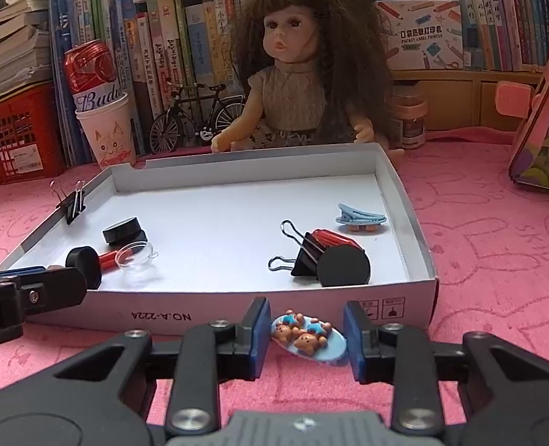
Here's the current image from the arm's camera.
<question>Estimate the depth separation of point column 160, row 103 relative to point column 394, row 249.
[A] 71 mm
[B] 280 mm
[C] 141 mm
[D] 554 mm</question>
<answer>B</answer>
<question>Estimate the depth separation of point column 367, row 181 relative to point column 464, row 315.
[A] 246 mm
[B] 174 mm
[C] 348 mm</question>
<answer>B</answer>
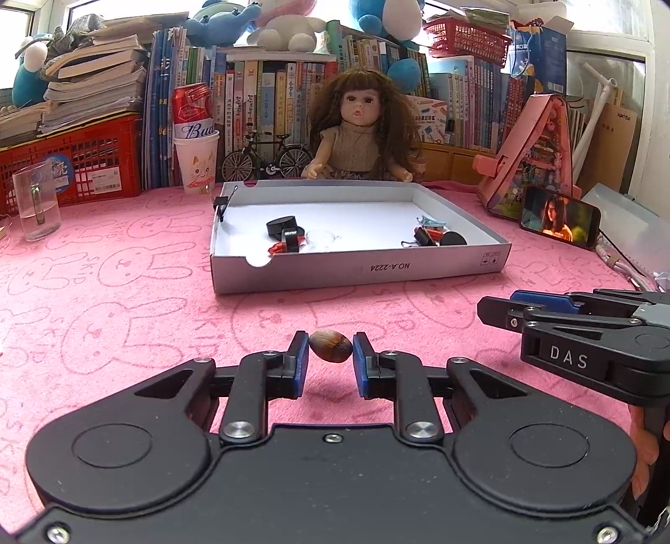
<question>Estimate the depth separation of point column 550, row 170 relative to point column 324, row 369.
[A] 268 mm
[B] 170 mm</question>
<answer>A</answer>
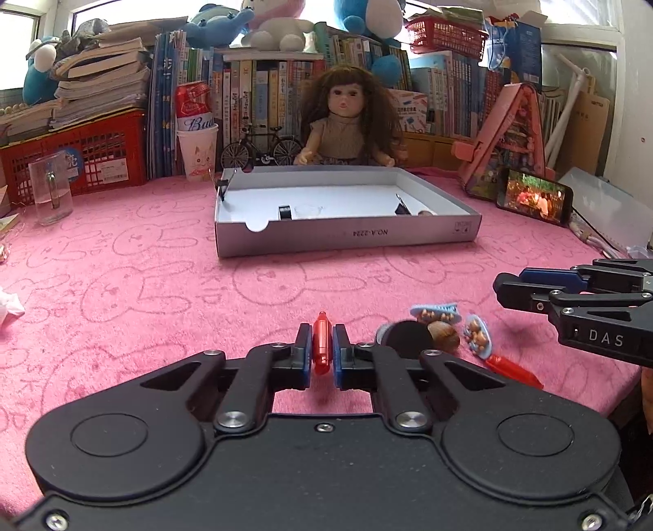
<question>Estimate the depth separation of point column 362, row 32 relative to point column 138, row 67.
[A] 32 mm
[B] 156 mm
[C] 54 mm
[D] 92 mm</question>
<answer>B</answer>
